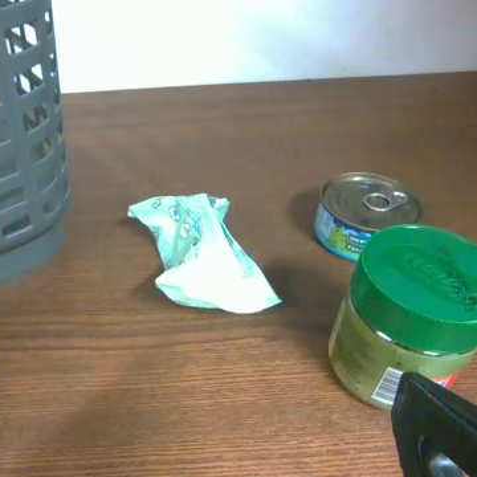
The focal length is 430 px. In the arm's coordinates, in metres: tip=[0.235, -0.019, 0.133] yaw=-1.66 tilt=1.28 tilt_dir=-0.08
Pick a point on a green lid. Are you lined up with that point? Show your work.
Green lid: at (428, 280)
Where the gripper would land if it went straight down: below the picture
Offset right in the picture ~ 0.116 m
Offset up in the picture ~ 0.092 m
Picture right, in the arm's axes = (cos(yaw), sin(yaw)) = (cos(-1.66), sin(-1.66)) = (-0.089, -0.996)
Picture up, in the arm's axes = (-sin(yaw), cos(yaw)) = (0.996, -0.089)
Move = offset right * picture right + offset up * picture up = 0.116 * (-0.089, -0.996) + 0.092 * (0.996, -0.089) = (0.081, -0.124) m
New position = tip + move = (0.235, -0.019) + (0.081, -0.124) = (0.316, -0.143) m
Length of the move = sqrt(0.081**2 + (-0.124)**2) = 0.148 m
Lined up (within 0.02 m)? 0.148 >= 0.02, so no
